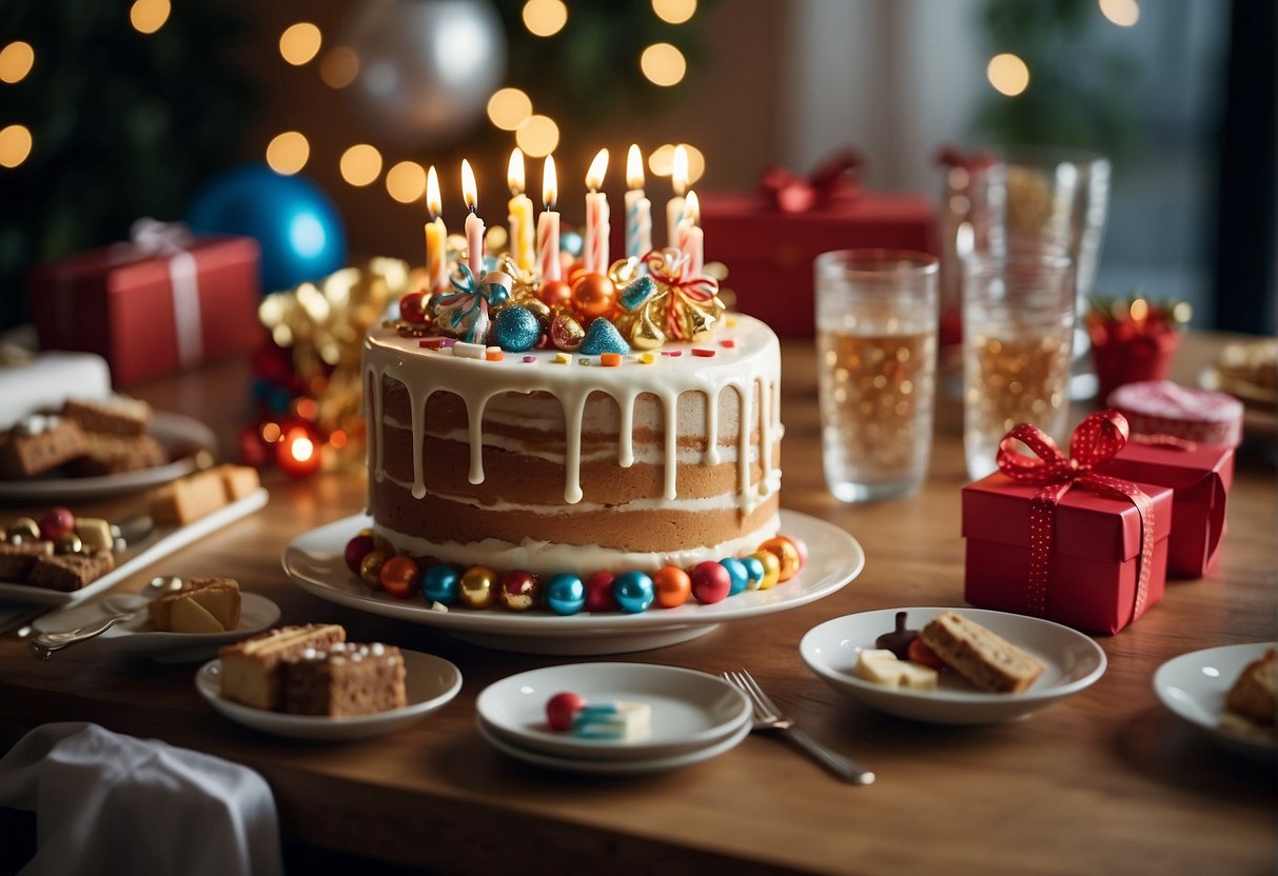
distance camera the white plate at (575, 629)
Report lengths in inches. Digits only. 42.9
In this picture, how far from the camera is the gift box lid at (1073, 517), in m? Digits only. 1.150
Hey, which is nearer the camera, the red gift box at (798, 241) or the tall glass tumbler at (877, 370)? tall glass tumbler
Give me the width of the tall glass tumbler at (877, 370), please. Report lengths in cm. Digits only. 7.2
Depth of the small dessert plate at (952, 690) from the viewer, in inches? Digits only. 41.8
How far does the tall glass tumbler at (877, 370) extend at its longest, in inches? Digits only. 6.0
